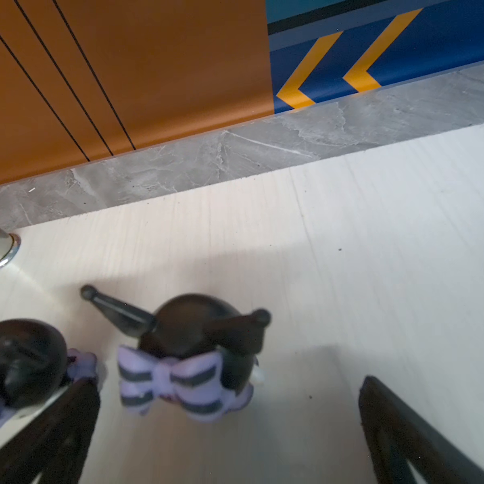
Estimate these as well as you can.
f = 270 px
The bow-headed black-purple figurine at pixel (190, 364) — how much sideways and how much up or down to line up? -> 0.4 inches left and 1.3 inches up
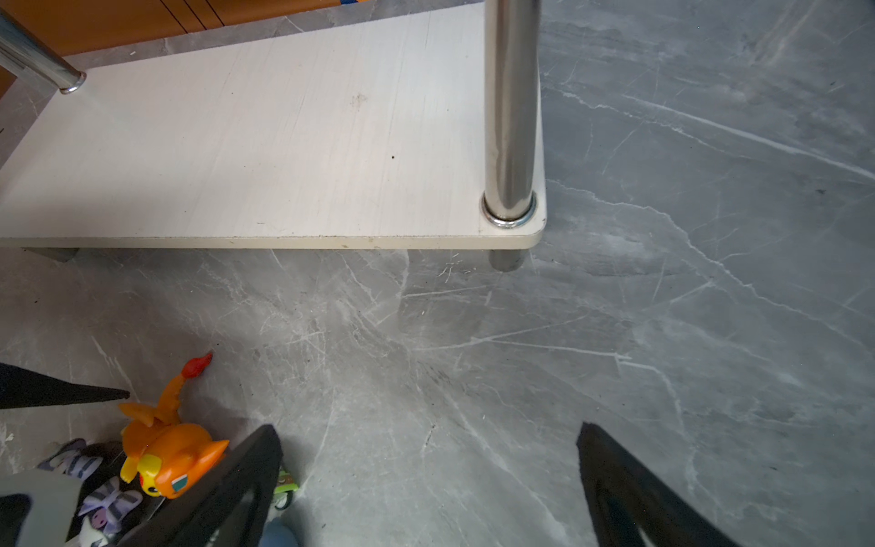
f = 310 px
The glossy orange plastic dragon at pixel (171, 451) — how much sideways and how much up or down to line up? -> 6.4 inches left and 3.7 inches down
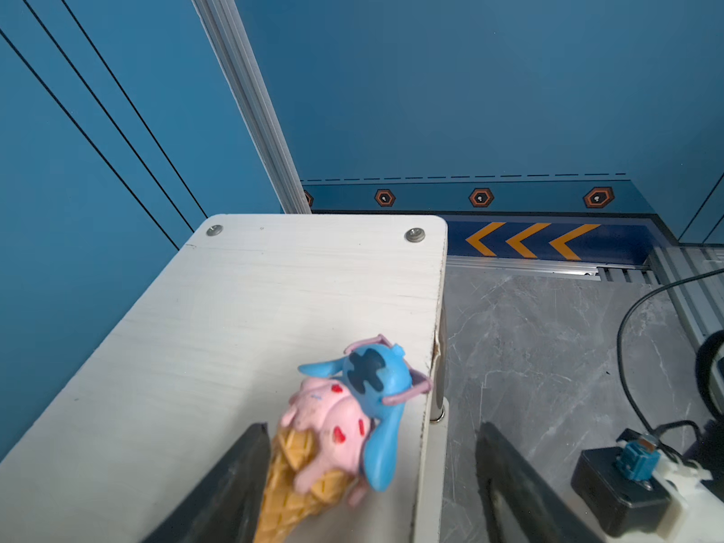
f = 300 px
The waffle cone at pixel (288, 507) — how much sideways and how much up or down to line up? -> 0.9 inches left and 0.2 inches down
